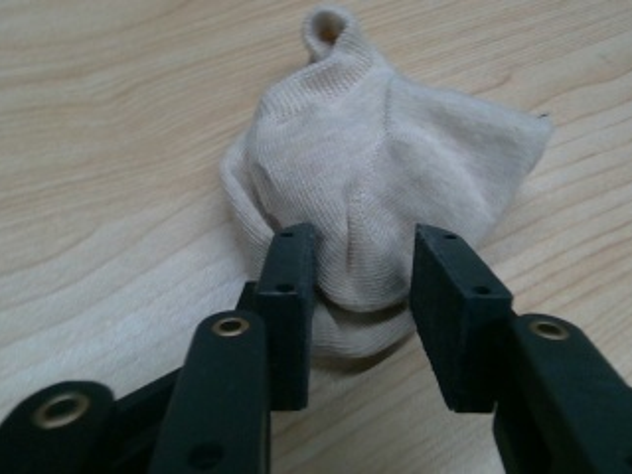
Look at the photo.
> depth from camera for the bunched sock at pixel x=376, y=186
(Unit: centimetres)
10.6 cm
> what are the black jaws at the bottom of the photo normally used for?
they're used for gripping and picking things up.
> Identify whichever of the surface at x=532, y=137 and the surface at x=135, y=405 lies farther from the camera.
the surface at x=532, y=137
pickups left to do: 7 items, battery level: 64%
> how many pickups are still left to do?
there are 7 items left to pick up.
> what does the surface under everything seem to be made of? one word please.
wood
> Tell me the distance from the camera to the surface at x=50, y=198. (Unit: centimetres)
12.2 cm
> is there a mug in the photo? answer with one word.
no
